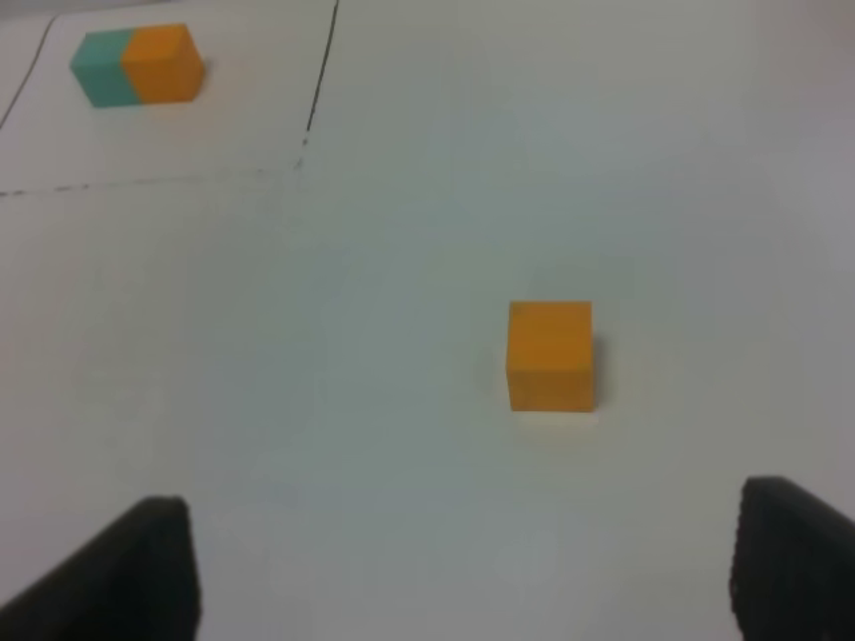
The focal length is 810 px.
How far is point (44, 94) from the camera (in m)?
0.634
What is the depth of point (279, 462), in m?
0.401
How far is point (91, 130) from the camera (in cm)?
59.6
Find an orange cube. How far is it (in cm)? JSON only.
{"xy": [548, 353], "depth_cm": 37.8}
